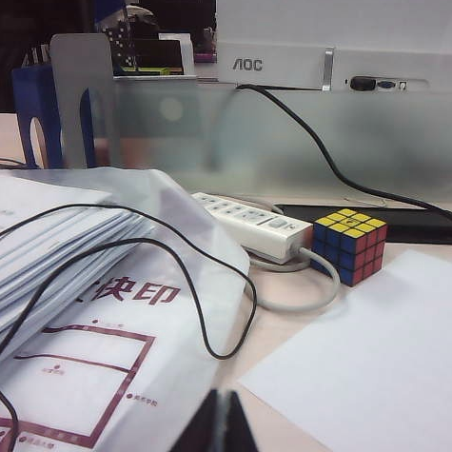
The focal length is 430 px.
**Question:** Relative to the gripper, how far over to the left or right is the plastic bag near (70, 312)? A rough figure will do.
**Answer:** Left by 16 centimeters

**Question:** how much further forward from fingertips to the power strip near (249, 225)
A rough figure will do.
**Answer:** About 37 centimeters

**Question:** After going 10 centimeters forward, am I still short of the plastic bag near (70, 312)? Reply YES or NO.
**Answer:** YES

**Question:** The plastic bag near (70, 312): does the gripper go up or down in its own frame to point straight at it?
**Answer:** Down

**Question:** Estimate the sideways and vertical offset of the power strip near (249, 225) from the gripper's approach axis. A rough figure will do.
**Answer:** Left by 1 centimeter and down by 16 centimeters

